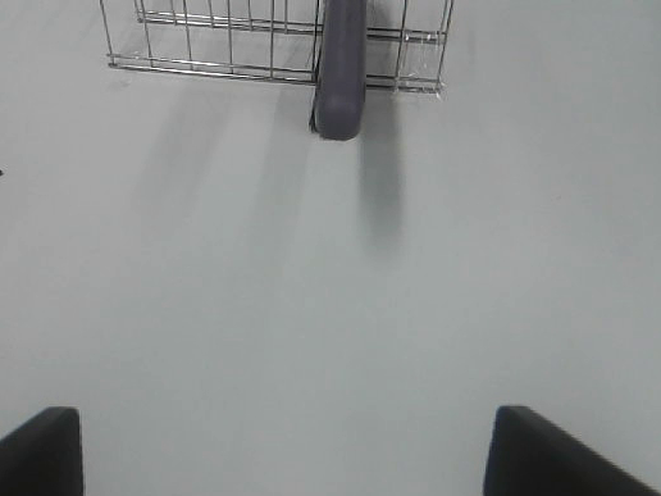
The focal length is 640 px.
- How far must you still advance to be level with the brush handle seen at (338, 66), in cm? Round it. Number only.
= 29
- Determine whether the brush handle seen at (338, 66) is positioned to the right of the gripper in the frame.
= yes
